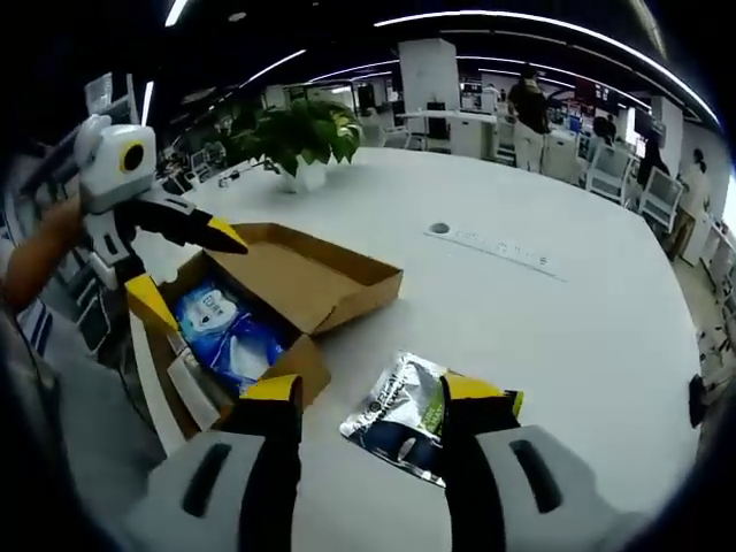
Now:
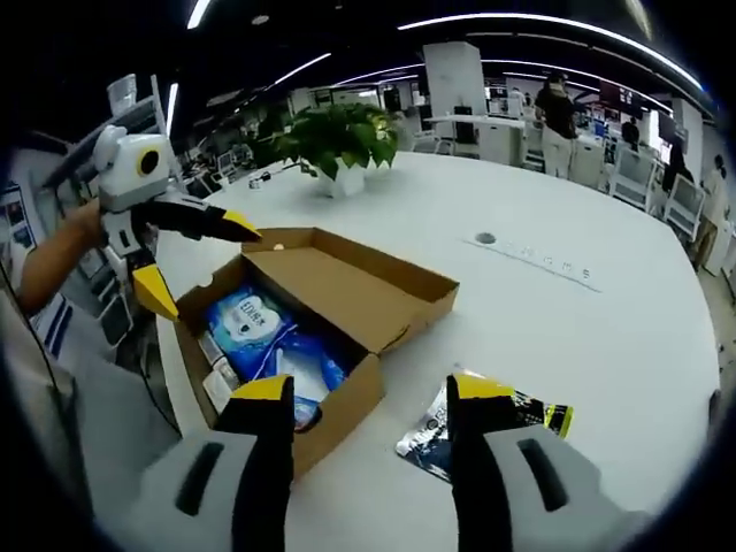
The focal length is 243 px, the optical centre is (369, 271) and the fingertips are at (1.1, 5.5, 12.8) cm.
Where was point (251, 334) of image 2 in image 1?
[210, 324]
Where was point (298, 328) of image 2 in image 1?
[251, 316]
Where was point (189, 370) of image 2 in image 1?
[154, 358]
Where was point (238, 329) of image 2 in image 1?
[200, 320]
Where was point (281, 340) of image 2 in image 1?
[235, 328]
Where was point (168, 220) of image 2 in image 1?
[150, 222]
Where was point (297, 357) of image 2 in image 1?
[248, 342]
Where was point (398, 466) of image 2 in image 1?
[343, 447]
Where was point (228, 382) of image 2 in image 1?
[190, 370]
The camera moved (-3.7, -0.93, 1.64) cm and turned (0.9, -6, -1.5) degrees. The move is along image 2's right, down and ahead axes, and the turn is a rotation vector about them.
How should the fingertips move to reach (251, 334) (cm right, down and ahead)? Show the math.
In image 1: (210, 324)
Lens distortion: too large to triangulate
Depth ≈ 28.0 cm
Right of the camera ≈ -15.2 cm
Down from the camera ≈ 8.0 cm
From the fingertips = (right, down, depth) − fingertips = (-15.2, 8.0, 28.0) − (1.1, 5.5, 12.8) = (-16.3, 2.5, 15.2) cm
Between the fingers? no
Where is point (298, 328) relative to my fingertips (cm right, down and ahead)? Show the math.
In image 1: (251, 316)
Lens distortion: too large to triangulate
Depth ≈ 26.9 cm
Right of the camera ≈ -8.2 cm
Down from the camera ≈ 6.5 cm
From the fingertips = (right, down, depth) − fingertips = (-8.2, 6.5, 26.9) − (1.1, 5.5, 12.8) = (-9.3, 1.0, 14.1) cm
Between the fingers? no
